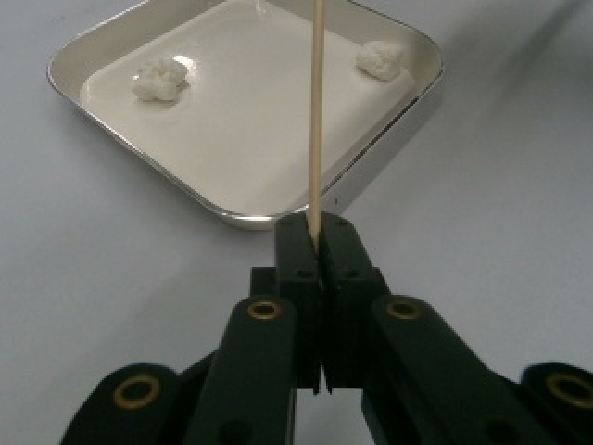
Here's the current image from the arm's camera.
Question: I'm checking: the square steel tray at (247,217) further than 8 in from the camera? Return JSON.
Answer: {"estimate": false}

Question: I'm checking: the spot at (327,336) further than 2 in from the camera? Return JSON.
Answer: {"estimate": true}

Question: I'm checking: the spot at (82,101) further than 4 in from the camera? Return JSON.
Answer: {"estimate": true}

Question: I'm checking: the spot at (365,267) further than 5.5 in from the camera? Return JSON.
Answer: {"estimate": false}

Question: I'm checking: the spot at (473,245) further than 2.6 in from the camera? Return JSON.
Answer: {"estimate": true}

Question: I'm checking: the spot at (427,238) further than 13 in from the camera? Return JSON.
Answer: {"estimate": false}

